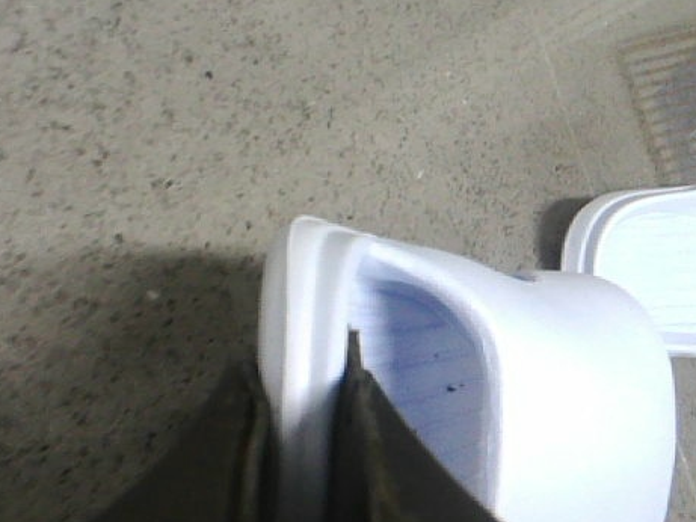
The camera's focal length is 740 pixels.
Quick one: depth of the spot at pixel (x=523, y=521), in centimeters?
15.5 centimeters
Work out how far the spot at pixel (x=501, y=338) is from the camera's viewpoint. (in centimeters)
15.9 centimeters
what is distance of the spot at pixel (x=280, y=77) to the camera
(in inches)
10.7 inches
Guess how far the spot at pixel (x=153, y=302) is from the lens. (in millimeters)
203 millimeters
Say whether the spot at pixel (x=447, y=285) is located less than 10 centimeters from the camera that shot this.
No
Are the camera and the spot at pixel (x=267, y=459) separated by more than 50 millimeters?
Yes
